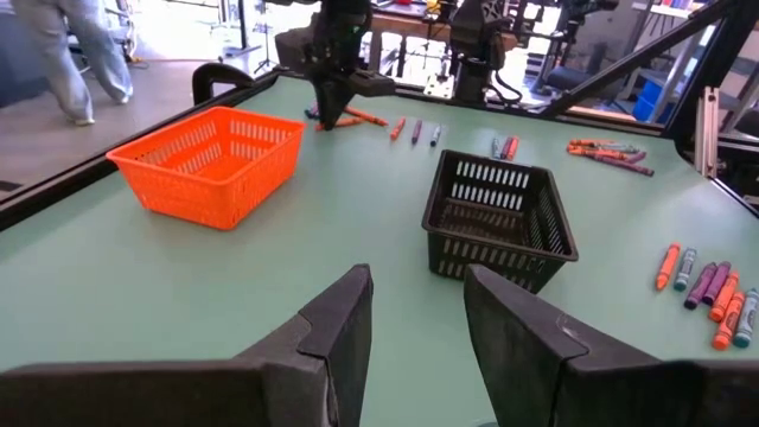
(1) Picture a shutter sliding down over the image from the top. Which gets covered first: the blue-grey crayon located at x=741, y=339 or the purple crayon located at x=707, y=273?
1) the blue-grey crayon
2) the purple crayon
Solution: 2)
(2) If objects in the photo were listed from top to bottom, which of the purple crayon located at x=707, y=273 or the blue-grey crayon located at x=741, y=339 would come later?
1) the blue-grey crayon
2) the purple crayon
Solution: 1)
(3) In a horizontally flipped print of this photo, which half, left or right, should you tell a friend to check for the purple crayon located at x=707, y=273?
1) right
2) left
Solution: 2)
